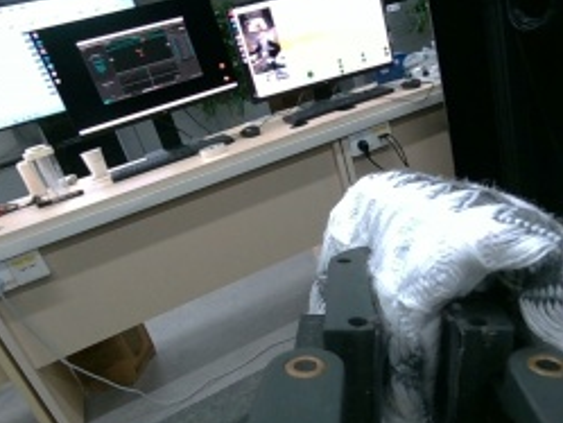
**What's the span of the monitor seen at (136, 62) along its longest direction?**
61.0 cm

**Hey, which is nearer the camera, the monitor seen at (136, 62) or the cloth?**
the cloth

